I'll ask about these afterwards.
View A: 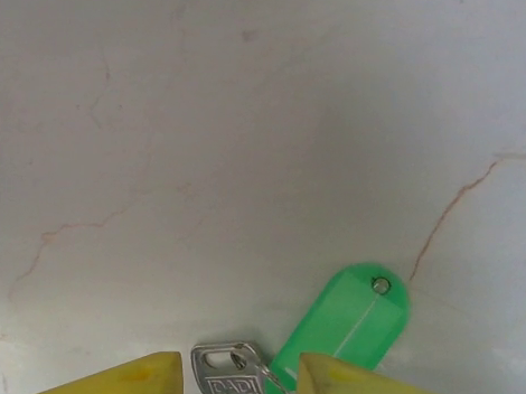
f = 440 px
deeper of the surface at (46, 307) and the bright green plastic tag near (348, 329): the surface at (46, 307)
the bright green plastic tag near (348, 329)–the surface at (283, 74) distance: 6.6 cm
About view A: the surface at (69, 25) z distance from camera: 12.1 cm
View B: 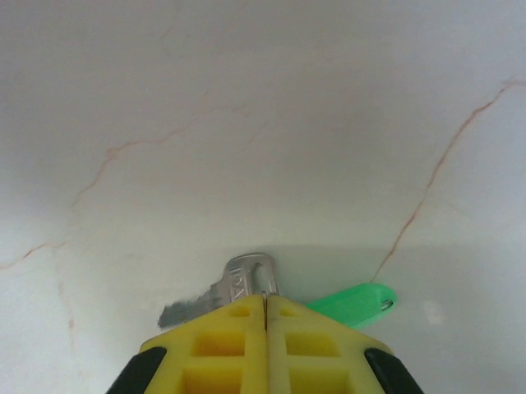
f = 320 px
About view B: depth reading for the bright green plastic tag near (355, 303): 10.3 cm
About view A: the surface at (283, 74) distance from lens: 11.1 cm
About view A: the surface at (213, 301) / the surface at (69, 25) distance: 8.8 cm
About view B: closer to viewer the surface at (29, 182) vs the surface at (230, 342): the surface at (230, 342)
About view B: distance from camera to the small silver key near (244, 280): 11.1 cm
